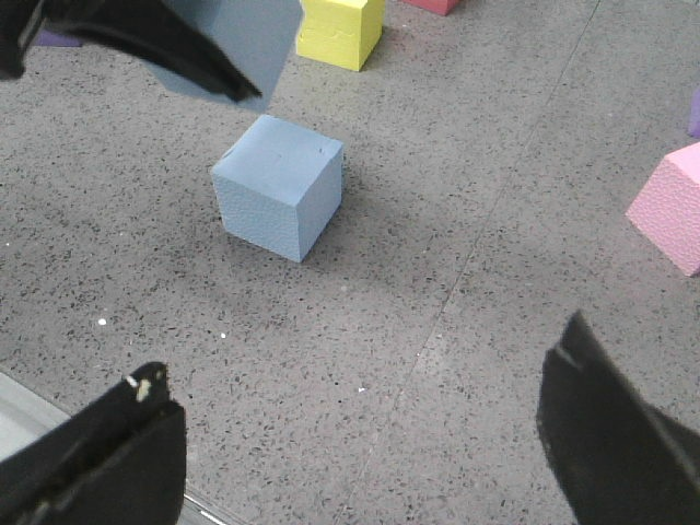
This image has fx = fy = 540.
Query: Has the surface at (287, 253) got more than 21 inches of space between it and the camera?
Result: no
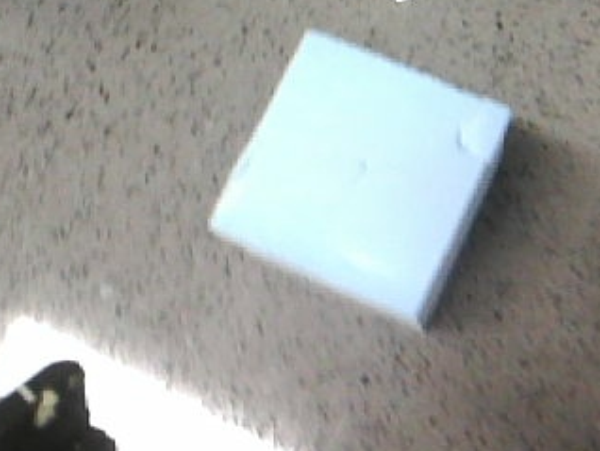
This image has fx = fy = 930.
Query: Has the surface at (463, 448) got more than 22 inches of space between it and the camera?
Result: no
